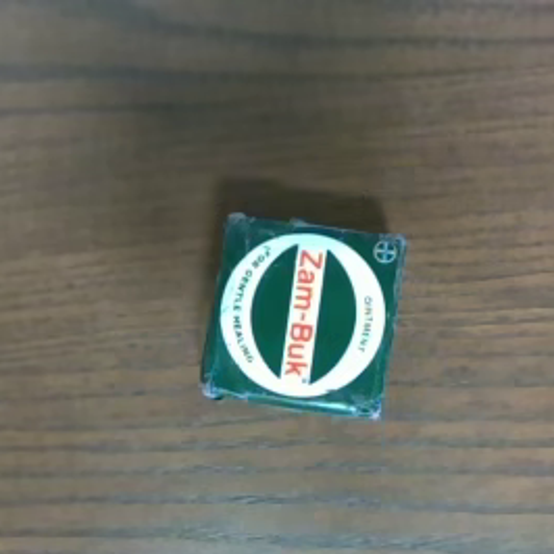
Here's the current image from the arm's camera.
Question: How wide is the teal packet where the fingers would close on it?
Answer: About 6.1 cm, judging by the image.

